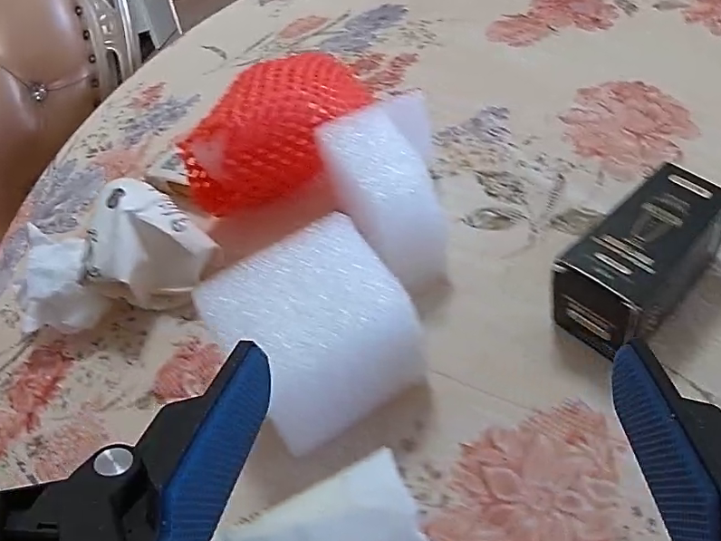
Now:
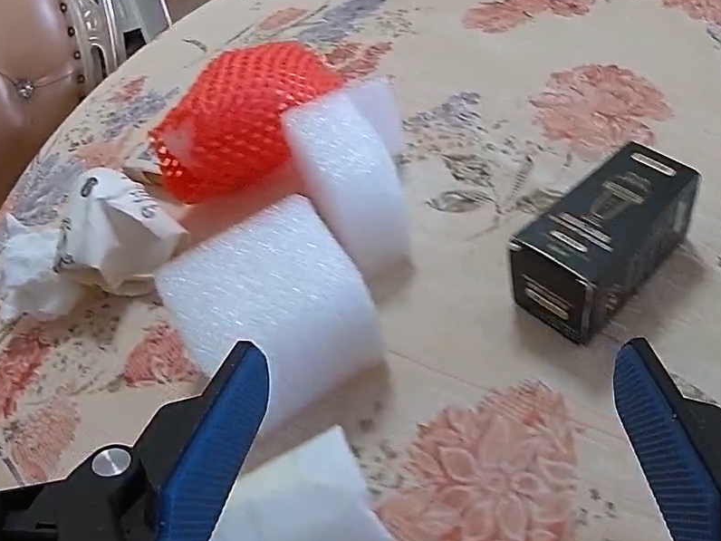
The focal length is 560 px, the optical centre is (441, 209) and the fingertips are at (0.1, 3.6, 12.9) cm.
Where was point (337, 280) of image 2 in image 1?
[385, 302]
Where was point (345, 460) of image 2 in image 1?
[394, 482]
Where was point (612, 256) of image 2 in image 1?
[653, 278]
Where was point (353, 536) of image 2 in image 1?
out of view
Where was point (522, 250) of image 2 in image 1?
[566, 272]
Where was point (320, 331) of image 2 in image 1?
[368, 353]
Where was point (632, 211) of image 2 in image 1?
[672, 233]
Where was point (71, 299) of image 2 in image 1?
[96, 312]
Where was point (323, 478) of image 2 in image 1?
[372, 500]
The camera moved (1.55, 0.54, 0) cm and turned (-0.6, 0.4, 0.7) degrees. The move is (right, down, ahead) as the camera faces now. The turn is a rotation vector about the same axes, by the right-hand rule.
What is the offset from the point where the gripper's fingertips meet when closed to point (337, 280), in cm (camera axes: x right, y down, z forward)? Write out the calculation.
Match in image 1: (385, 302)
Lens distortion: small
Without the rotation = (385, 302) rotated by (0.6, -0.4, -0.7) degrees = (382, 297)
Disparity in x = 382 - 337 = 45 px
Pixels from centre = 382 - 441 = -59 px
Depth = (focal length × move right - pixels from centre × move ahead) / disparity = (560 × 1.55 - (-59) × 0) / 45 = (868 - 0) / 45 = 868 / 45 = 19.3 cm
Right of the camera = (x - centre x) × depth / focal length = (337 - 441) × 19.3 / 560 = -3.6 cm
Down from the camera = (y - centre y) × depth / focal length = (280 - 209) × 19.3 / 560 = 2.4 cm
From the fingertips = (right, down, depth) - fingertips = (-3.6, 2.4, 19.3) - (0.1, 3.6, 12.9) = (-3.7, -1.2, 6.4) cm
If I closed now, would that point be between the fingertips? no
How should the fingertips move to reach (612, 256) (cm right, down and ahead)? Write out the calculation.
Match in image 1: (653, 278)
Lens distortion: too large to triangulate
Estimated depth ≈ 19.3 cm
Right of the camera ≈ 6.1 cm
Down from the camera ≈ 1.7 cm
From the fingertips = (right, down, depth) - fingertips = (6.1, 1.7, 19.3) - (0.1, 3.6, 12.9) = (6.0, -1.9, 6.4) cm
If I closed now, would that point be between the fingertips? no
